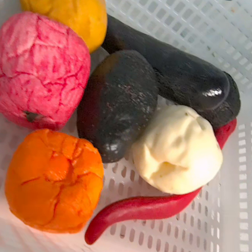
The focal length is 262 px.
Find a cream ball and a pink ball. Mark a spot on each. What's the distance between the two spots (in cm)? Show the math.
Cream ball: pixel (178, 152), depth ~ 18.6 cm
Pink ball: pixel (37, 70), depth ~ 14.2 cm
Gap in the image plane ~ 9.8 cm
Depth gap = 18.6 - 14.2 = 4.4 cm
Distance = sqrt(gap in the image plane**2 + depth gap**2) = sqrt(9.8**2 + 4.4**2) = 10.7 cm
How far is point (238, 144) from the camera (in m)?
0.305
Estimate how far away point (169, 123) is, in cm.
19.1
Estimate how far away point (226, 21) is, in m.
0.252
